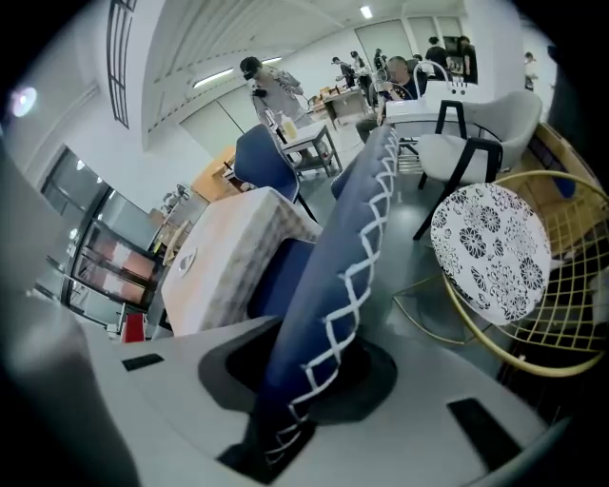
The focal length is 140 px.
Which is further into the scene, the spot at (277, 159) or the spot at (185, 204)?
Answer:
spot at (185, 204)
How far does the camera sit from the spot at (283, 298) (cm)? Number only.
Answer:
50.1
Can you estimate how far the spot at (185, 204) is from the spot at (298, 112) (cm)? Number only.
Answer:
342.0
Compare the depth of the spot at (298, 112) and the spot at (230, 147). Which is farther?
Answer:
spot at (230, 147)
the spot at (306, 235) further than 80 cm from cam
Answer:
No
